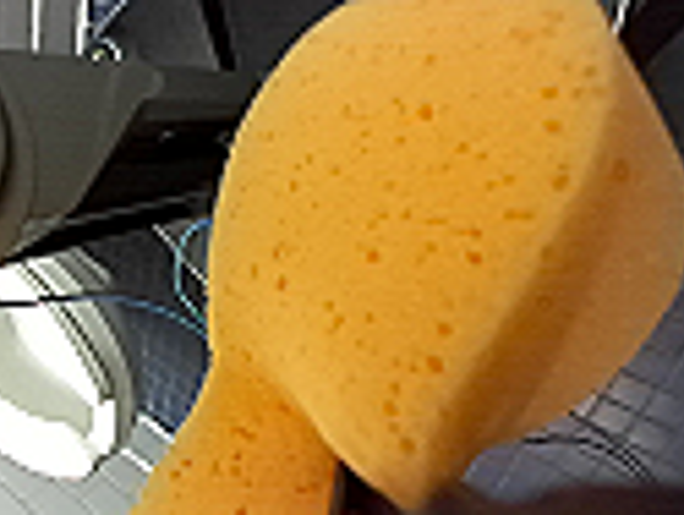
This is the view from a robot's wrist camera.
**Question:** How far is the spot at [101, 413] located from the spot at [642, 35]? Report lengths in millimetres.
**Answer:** Approximately 749 mm.

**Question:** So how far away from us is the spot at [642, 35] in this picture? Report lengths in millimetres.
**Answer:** The spot at [642, 35] sits about 413 mm away.

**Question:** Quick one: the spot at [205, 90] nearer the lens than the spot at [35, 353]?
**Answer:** yes

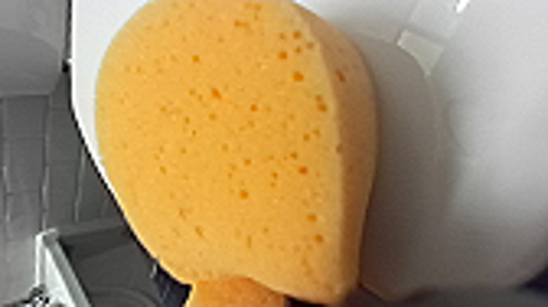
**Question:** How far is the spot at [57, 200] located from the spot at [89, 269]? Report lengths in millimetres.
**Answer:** Approximately 272 mm.

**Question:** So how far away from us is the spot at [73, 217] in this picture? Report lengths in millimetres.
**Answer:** The spot at [73, 217] sits about 861 mm away.

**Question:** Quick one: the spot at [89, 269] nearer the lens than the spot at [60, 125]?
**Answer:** no

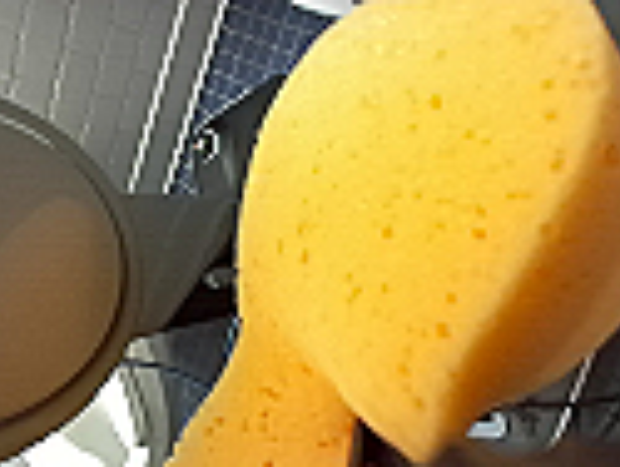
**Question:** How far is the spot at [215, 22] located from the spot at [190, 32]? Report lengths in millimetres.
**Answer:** Approximately 99 mm.

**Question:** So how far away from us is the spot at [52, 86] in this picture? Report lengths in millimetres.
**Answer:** The spot at [52, 86] sits about 1053 mm away.

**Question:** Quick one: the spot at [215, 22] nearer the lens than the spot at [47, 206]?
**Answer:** no

